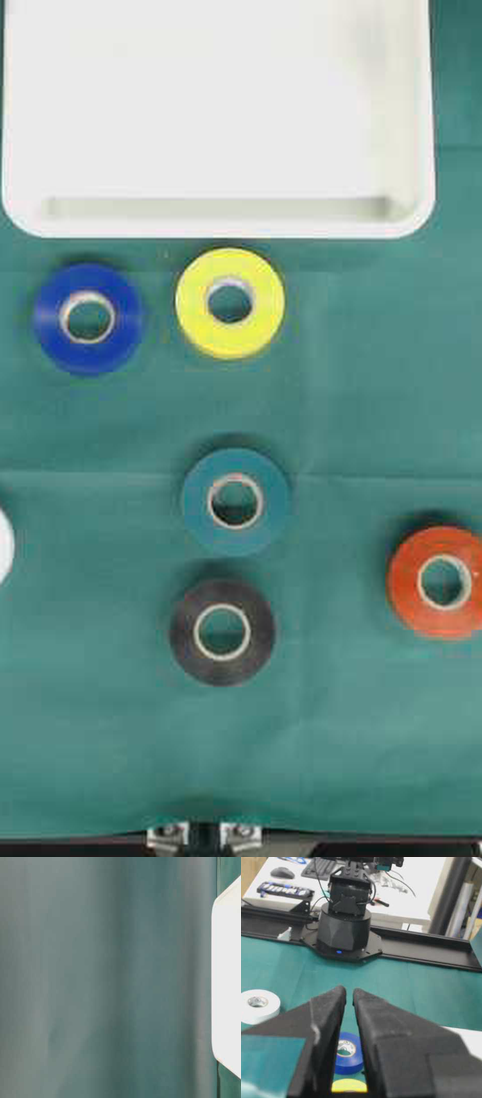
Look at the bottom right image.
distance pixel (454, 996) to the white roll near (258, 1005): 417 mm
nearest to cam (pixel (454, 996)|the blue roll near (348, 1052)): the blue roll near (348, 1052)
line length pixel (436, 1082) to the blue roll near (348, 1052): 466 mm
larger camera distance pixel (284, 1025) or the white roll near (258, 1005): the white roll near (258, 1005)
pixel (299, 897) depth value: 1171 mm
